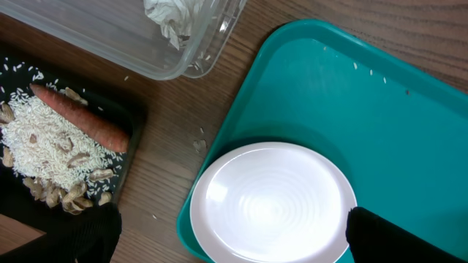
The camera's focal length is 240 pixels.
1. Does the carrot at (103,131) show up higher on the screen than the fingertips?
Yep.
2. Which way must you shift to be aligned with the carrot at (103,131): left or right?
left
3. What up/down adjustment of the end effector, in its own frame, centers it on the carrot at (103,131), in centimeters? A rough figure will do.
4 down
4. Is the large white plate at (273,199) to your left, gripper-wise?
Nope.
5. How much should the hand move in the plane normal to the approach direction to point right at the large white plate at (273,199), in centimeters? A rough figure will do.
5 right / 13 down
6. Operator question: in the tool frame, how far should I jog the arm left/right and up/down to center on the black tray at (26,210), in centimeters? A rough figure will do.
27 left / 15 down
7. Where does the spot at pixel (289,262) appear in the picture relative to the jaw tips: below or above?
Below.
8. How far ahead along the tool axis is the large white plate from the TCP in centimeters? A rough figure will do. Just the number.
15
